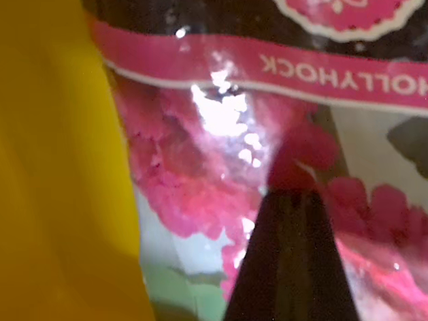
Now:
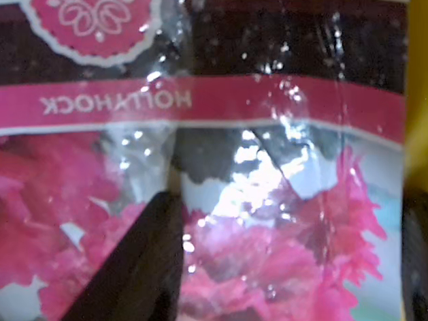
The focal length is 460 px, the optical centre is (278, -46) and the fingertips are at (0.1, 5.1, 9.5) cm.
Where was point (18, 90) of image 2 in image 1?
[237, 43]
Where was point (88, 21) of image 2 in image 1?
out of view
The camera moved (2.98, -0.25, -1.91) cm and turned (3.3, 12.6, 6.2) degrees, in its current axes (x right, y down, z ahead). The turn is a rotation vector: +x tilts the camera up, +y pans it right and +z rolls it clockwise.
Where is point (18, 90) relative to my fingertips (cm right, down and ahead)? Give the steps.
Match in image 1: (237, 43)
Lens distortion: small
With the camera's turn undone = (237, 43) rotated by (-3.3, -12.6, -6.2) degrees = (142, 85)
Disparity in x = 142 − 18 = 124 px
Pixels from centre = 142 − 278 = -136 px
Depth = (focal length × move right − pixels from centre × move ahead) ÷ disparity = (460 × 2.98 − (-136) × (-1.91)) ÷ 124 = (1370.8 − 259.76) ÷ 124 = 1111.04 ÷ 124 = 9.0 cm
Right of the camera ≈ -5.1 cm
Down from the camera ≈ 2.5 cm
Offset = (right, down, depth) − fingertips = (-5.1, 2.5, 9.0) − (0.1, 5.1, 9.5) = (-5.2, -2.6, -0.5) cm
Between the fingers? no
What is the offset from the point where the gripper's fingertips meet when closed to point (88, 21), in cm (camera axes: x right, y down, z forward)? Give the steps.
Match in image 1: out of view, so can't triangulate
Estimated depth ≈ 7.8 cm
Right of the camera = (x − centre x) × depth ÷ focal length = (88 − 278) × 7.8 ÷ 460 = -3.2 cm
Down from the camera = (y − centre y) × depth ÷ focal length = (21 − (-46)) × 7.8 ÷ 460 = 1.1 cm
Offset = (right, down, depth) − fingertips = (-3.2, 1.1, 7.8) − (0.1, 5.1, 9.5) = (-3.3, -4.0, -1.7) cm
Between the fingers? no
